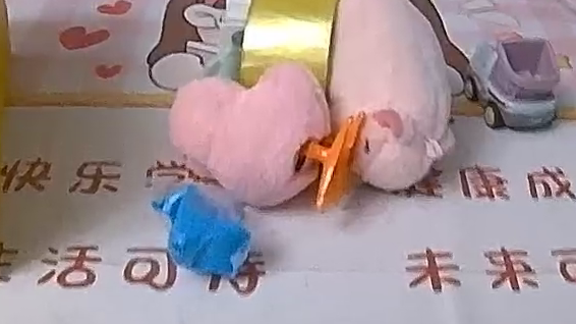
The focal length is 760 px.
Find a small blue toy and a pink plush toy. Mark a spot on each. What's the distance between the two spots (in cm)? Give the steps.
Small blue toy: at (206, 231), depth ≈ 32.0 cm
Pink plush toy: at (318, 109), depth ≈ 34.6 cm
Difference in the image plane ≈ 7.3 cm
Depth difference = 34.6 - 32.0 = 2.6 cm
Distance = sqrt(difference in the image plane^2 + depth difference^2) = sqrt(7.3^2 + 2.6^2) = 7.7 cm
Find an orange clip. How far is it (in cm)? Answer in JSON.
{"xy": [338, 165], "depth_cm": 34.4}
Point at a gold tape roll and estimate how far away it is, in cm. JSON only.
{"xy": [287, 22], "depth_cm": 37.1}
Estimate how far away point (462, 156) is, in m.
0.409
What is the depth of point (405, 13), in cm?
37.5
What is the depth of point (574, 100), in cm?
46.3
